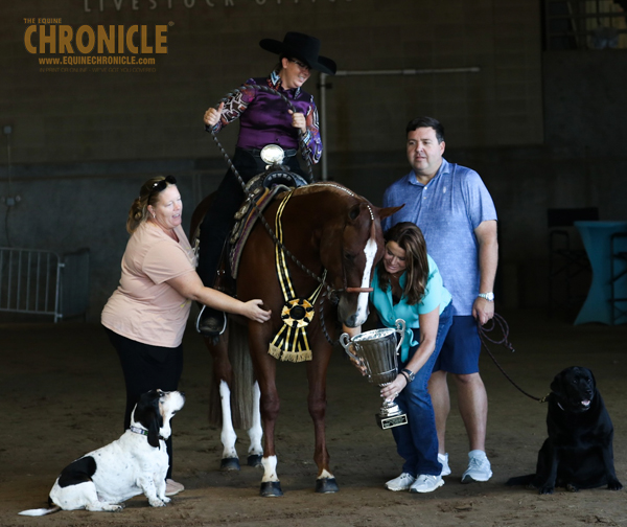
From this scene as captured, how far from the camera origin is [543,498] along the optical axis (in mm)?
7086

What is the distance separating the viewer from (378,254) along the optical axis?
6762mm

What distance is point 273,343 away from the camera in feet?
24.8

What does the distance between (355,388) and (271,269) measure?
5.29 m

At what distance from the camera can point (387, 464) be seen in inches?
336

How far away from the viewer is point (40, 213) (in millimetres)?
23031

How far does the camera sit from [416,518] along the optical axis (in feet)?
22.0

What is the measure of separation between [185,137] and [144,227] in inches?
604

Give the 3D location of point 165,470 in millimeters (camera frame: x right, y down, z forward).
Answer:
(-646, 902, 7086)

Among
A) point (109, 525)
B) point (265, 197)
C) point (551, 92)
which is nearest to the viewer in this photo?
point (109, 525)

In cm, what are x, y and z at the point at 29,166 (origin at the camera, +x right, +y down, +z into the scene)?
(-401, -137, 2294)

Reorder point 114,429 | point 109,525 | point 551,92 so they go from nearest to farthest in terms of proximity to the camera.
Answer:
point 109,525, point 114,429, point 551,92

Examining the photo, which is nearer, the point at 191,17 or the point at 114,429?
the point at 114,429

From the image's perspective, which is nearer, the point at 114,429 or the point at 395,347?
the point at 395,347

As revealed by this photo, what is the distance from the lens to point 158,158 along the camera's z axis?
22641 mm

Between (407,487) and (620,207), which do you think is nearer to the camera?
(407,487)

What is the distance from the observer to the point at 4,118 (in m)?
22.9

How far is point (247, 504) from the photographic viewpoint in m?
7.24

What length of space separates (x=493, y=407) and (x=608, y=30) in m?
12.6

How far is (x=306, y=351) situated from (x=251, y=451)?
1561 mm

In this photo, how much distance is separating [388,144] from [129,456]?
15.8 metres

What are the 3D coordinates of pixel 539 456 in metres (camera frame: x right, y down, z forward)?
(1.02, 0.87, 7.34)

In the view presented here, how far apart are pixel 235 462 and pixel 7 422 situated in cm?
275
